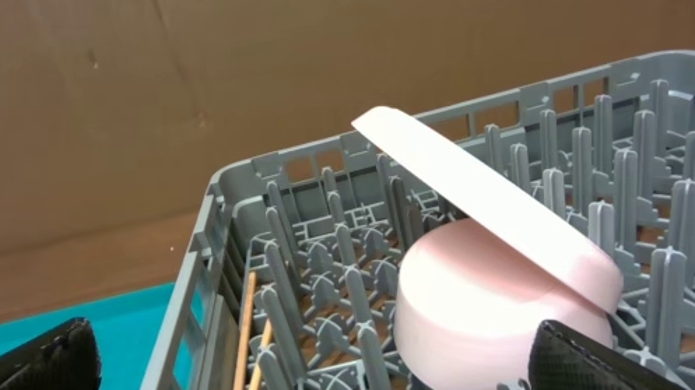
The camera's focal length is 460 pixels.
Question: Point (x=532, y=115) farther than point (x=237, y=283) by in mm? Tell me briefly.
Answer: Point (x=532, y=115) is farther by 74 mm.

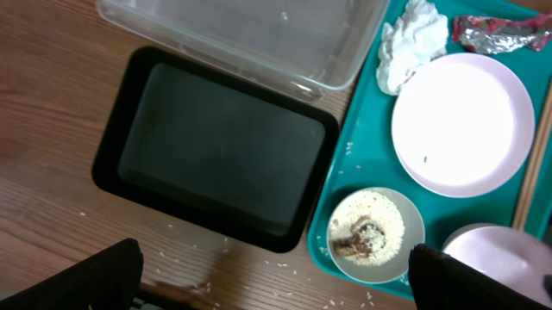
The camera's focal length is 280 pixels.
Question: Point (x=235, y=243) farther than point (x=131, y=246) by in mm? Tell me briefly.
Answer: Point (x=235, y=243) is farther by 296 mm.

